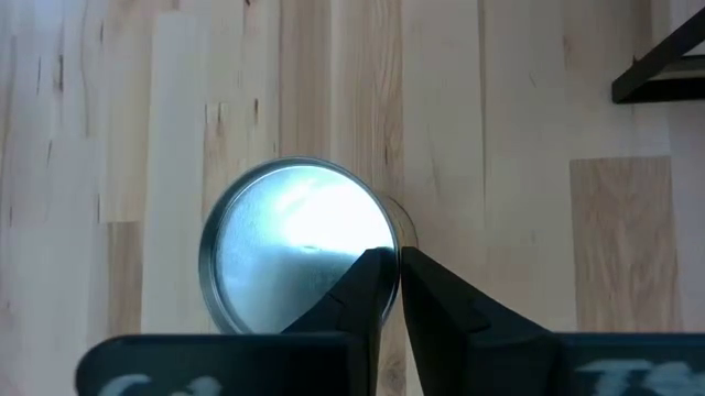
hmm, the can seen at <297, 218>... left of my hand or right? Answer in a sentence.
To line up with the can seen at <297, 218>, the gripper must shift left.
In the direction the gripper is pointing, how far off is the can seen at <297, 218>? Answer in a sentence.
Measured along the approach axis, the fingertips are short of the can seen at <297, 218> by 1.1 centimetres.
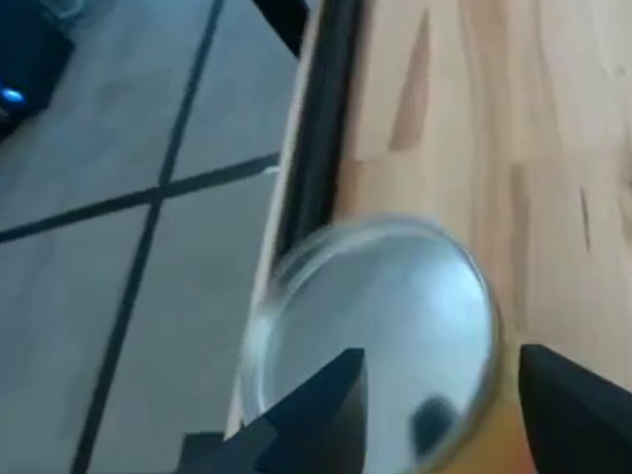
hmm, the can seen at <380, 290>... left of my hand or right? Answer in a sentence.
To line up with the can seen at <380, 290>, the gripper must shift left.
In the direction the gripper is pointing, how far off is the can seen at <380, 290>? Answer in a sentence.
Measured along the approach axis, the fingertips are short of the can seen at <380, 290> by 2.5 centimetres.
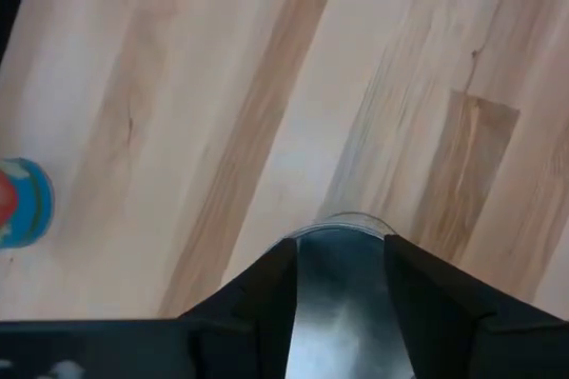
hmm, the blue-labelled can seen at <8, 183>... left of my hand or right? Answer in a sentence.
To line up with the blue-labelled can seen at <8, 183>, the gripper must shift left.
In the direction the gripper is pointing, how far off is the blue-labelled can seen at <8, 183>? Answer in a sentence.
Measured along the approach axis, the fingertips are short of the blue-labelled can seen at <8, 183> by 10.9 centimetres.
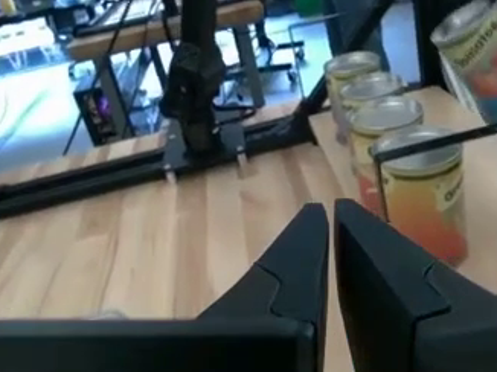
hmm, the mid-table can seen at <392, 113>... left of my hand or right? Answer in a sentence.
To line up with the mid-table can seen at <392, 113>, the gripper must shift right.
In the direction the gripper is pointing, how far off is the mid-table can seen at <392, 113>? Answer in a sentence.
Measured along the approach axis, the fingertips are short of the mid-table can seen at <392, 113> by 32.2 centimetres.
